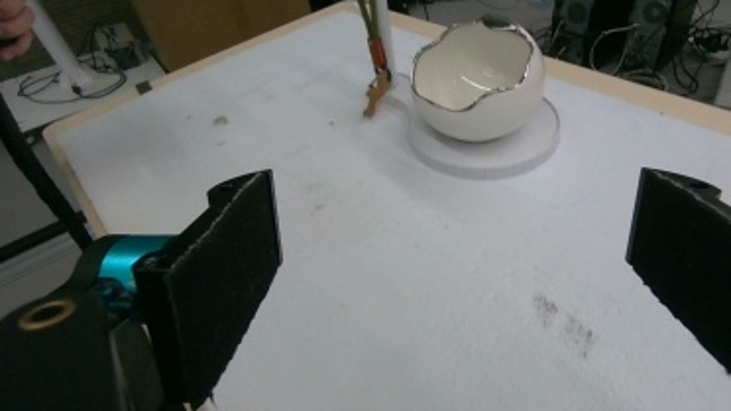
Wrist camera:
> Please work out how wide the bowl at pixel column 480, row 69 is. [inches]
5.1 inches
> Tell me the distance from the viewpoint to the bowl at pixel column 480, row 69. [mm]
457 millimetres
